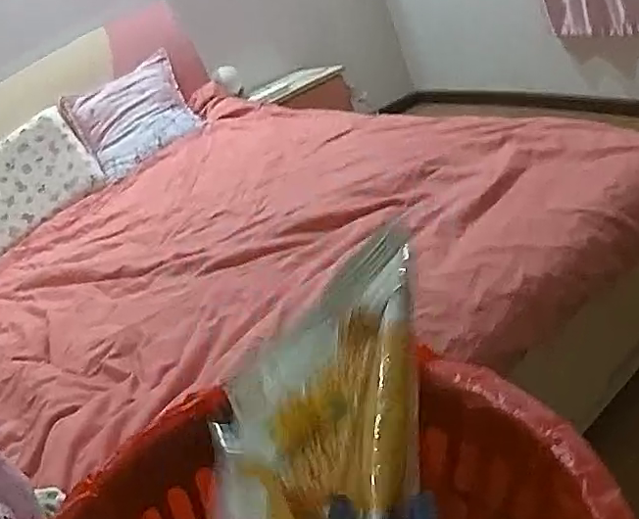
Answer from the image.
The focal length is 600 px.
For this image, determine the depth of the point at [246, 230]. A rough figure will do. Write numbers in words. One hundred thirteen centimetres.
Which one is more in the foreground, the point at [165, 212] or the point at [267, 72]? The point at [165, 212].
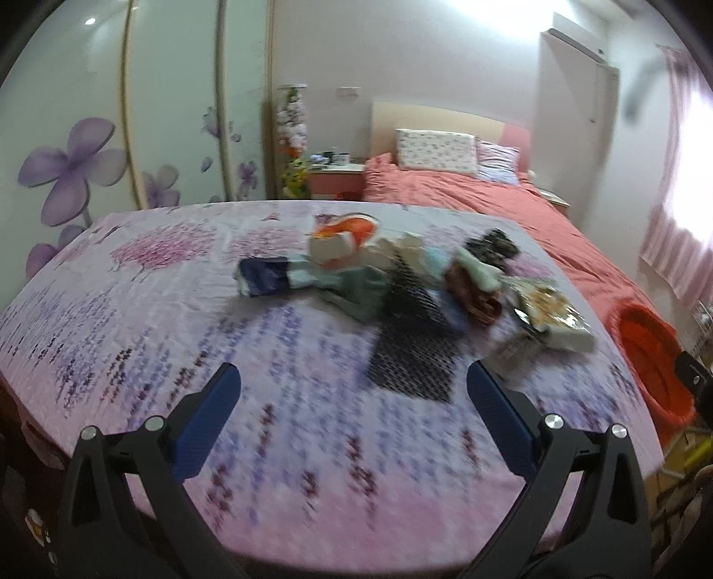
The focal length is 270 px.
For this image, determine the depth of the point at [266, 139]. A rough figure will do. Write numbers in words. One hundred eighty-seven centimetres.
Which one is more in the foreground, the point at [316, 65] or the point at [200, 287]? The point at [200, 287].
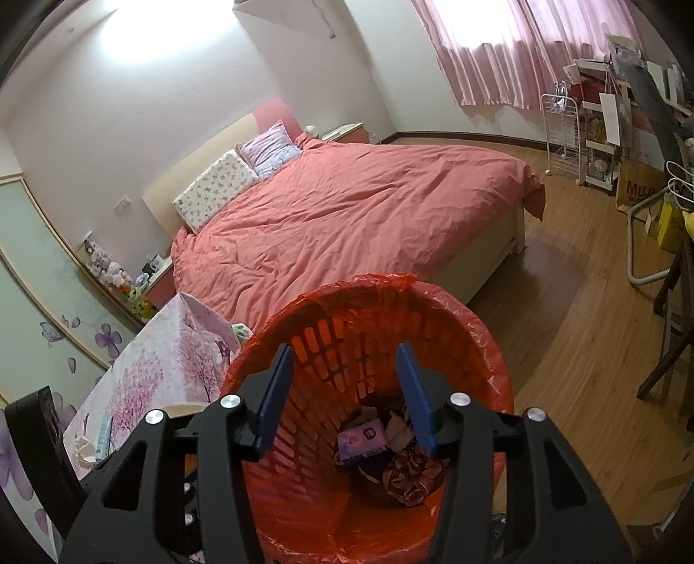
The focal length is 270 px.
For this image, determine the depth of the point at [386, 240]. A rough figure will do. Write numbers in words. Sixty-eight centimetres.
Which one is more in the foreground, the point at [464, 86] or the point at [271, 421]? The point at [271, 421].
